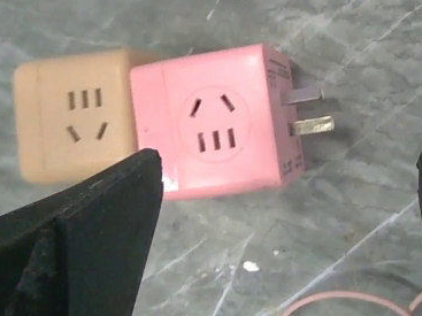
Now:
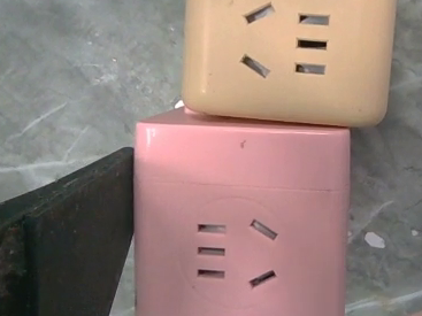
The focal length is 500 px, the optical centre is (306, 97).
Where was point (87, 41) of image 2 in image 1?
[27, 188]
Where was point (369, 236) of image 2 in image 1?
[246, 264]
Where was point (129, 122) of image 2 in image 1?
hidden
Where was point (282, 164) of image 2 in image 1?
hidden
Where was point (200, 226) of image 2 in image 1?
hidden
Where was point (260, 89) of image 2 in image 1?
hidden
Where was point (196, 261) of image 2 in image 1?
hidden
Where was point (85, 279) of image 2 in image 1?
on the gripper
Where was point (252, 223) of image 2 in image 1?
hidden
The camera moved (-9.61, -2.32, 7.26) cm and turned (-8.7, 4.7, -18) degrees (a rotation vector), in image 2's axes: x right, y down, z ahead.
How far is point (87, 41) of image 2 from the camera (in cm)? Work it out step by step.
Match in image 1: (27, 188)
Lens distortion: small
With the camera's turn undone = (27, 188) rotated by (8.7, -4.7, 18) degrees = (-32, 14)
Shift in x = -32 - 87 = -119 px
Pixels from centre = -32 - 306 = -338 px
Depth = (focal length * move right - pixels from centre * move ahead) / shift = (500 * (-9.61) - (-338) * 7.26) / (-119) = (-4805 - (-2453.88)) / (-119) = -2351.12 / (-119) = 19.8 cm
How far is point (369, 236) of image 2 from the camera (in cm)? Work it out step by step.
Match in image 1: (246, 264)
Lens distortion: small
With the camera's turn undone = (246, 264) rotated by (8.7, -4.7, 18) degrees = (171, 154)
Shift in x = 171 - 369 = -198 px
Pixels from centre = 171 - 306 = -135 px
Depth = (focal length * move right - pixels from centre * move ahead) / shift = (500 * (-9.61) - (-135) * 7.26) / (-198) = (-4805 - (-980.1)) / (-198) = -3824.9 / (-198) = 19.3 cm
